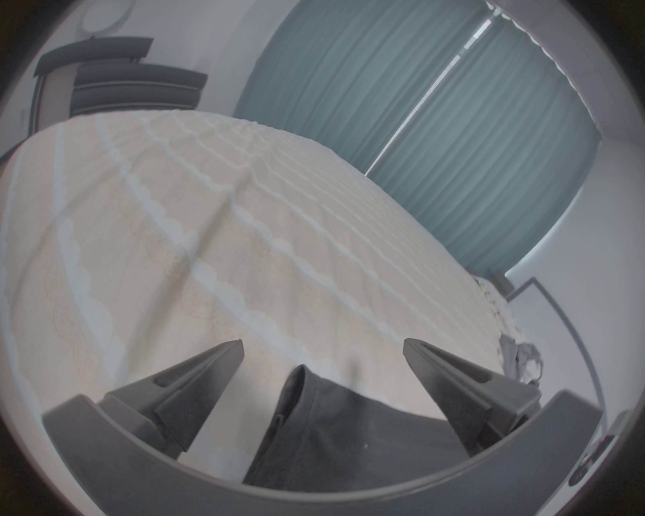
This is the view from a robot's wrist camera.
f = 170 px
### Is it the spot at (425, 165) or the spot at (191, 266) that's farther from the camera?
the spot at (425, 165)

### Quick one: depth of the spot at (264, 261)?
approx. 0.146 meters

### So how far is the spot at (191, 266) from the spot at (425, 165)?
approx. 1.663 meters

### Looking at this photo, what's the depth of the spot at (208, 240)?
approx. 0.124 meters

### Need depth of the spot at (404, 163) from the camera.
approx. 1.274 meters

